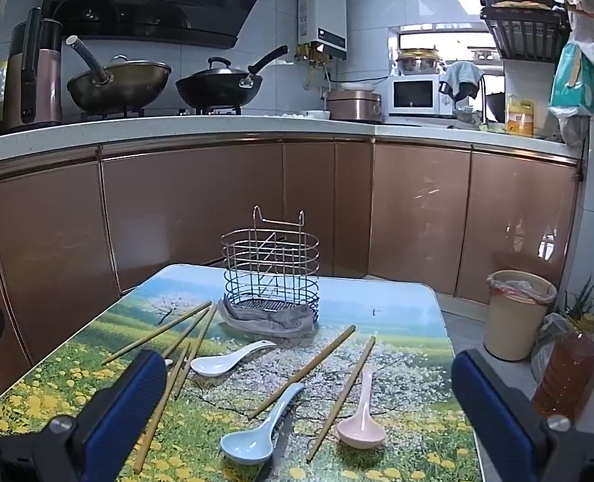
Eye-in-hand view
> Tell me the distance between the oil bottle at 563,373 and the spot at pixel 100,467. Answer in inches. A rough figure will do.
42 inches.
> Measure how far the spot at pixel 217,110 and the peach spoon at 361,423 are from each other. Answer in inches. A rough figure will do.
45 inches.
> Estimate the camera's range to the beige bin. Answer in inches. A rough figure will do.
38 inches.
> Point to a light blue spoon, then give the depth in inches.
259,434, 12 inches
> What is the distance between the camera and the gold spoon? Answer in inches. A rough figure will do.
Not in the image.
